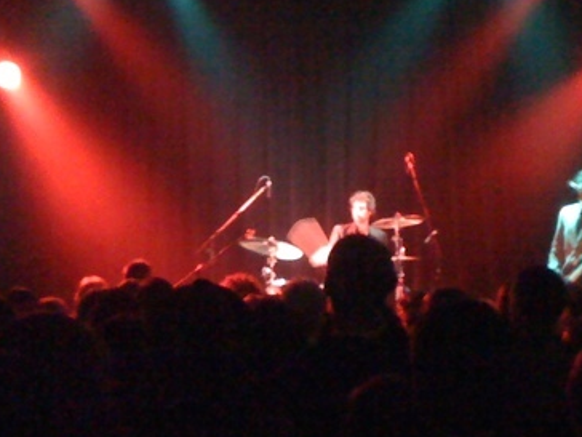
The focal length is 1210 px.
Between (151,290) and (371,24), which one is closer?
(151,290)

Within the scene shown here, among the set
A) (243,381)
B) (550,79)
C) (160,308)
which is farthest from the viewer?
(550,79)

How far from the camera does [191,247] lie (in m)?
12.5

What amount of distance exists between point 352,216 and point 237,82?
6.47 feet

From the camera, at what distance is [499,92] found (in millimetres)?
11893

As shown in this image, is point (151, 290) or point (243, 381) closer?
point (243, 381)

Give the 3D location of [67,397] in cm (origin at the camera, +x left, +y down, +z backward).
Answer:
(46, 37, -254)

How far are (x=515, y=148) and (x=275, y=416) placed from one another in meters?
9.64

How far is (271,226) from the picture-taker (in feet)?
41.1

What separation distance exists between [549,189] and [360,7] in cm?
262

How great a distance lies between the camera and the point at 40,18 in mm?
12001

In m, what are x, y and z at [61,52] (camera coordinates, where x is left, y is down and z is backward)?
(2.32, -1.68, -12.19)

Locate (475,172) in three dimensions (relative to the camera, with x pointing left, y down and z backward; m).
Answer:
(-1.83, -0.46, -12.00)

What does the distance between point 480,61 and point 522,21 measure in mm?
562

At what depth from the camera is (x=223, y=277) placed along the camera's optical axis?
1225 cm

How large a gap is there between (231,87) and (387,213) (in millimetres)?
2084

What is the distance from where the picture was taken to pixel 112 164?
41.0 feet

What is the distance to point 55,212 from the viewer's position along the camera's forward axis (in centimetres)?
1243

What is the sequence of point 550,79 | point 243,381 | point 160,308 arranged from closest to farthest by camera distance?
point 243,381, point 160,308, point 550,79

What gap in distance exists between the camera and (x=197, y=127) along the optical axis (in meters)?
12.6

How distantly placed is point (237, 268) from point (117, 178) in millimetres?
1546

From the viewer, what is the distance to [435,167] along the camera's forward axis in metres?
12.1

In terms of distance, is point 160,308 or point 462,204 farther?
point 462,204
